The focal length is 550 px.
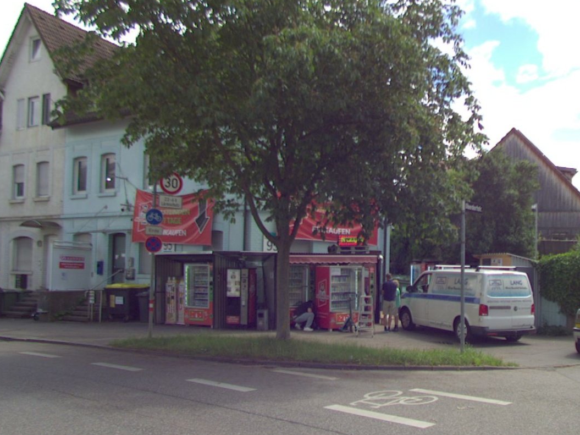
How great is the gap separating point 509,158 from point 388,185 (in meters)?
9.23

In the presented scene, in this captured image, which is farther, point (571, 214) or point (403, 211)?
point (571, 214)

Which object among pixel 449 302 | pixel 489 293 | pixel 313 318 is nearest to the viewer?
pixel 489 293

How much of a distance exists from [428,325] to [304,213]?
19.5 ft

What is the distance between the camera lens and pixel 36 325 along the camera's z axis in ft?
66.6

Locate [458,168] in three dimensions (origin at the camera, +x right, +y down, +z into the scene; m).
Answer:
(3.63, -1.04, 11.56)

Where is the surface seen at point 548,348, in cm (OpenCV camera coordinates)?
(645, 316, 1278)

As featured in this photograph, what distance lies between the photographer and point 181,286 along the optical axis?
18673 millimetres

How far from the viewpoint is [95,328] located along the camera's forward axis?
61.2 feet

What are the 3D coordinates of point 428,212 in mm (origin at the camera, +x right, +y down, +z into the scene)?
(2754, -102, 10658)

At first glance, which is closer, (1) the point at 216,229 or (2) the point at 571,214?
(1) the point at 216,229

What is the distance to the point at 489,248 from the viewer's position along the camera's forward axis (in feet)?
56.2

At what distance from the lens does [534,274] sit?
16.1 metres

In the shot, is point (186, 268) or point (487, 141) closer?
point (487, 141)

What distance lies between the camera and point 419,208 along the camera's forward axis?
35.5 feet

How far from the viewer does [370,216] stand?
12.7 m

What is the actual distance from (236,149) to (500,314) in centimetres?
780

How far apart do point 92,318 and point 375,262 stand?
401 inches

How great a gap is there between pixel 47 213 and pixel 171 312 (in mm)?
9288

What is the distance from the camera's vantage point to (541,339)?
1482cm

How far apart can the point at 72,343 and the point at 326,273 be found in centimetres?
712

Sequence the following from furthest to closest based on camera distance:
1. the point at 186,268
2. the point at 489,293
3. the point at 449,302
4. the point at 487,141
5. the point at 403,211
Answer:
the point at 186,268 > the point at 449,302 > the point at 489,293 > the point at 487,141 > the point at 403,211

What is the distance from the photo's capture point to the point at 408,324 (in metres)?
16.4
